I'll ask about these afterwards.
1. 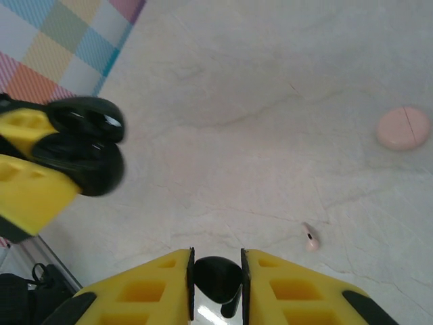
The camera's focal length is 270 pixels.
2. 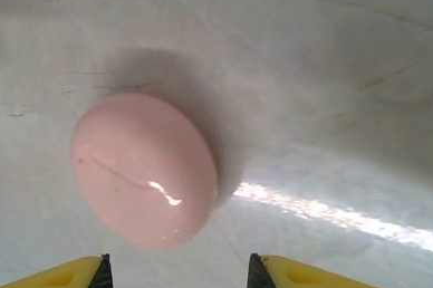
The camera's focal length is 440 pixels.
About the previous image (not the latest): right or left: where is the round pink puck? right
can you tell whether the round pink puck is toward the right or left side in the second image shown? left
